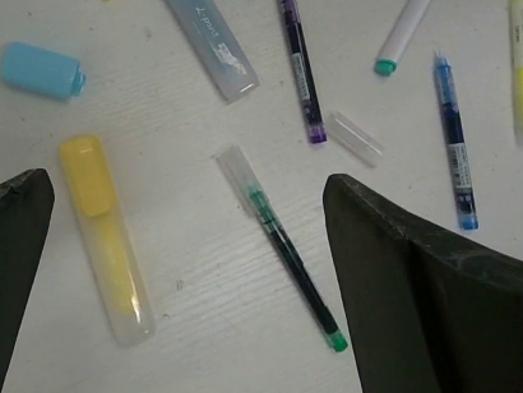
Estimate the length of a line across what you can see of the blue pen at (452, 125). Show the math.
Real size ~ 11.8 cm
Edge pixels: (441, 56), (470, 229)
Size in pixels = sqrt((470 - 441)**2 + (229 - 56)**2) = 175 px
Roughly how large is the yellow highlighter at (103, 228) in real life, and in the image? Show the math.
Real size ~ 12.2 cm
Edge pixels: (76, 136), (137, 342)
Size in pixels = sqrt((137 - 76)**2 + (342 - 136)**2) = 215 px
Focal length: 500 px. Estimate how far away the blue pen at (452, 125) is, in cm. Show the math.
Depth = focal length * real size / size in pixels = 500 * 11.8 / 175 = 33.7 cm
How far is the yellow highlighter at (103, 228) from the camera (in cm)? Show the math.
Depth = focal length * real size / size in pixels = 500 * 12.2 / 215 = 28.4 cm
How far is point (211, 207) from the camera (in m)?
0.30
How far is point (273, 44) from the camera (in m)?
0.32
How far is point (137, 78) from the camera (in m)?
0.30
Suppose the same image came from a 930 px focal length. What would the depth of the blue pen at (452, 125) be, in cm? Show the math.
Depth = focal length * real size / size in pixels = 930 * 11.8 / 175 = 62.7 cm
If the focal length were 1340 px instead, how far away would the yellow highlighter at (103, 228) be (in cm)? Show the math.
Depth = focal length * real size / size in pixels = 1340 * 12.2 / 215 = 76.0 cm
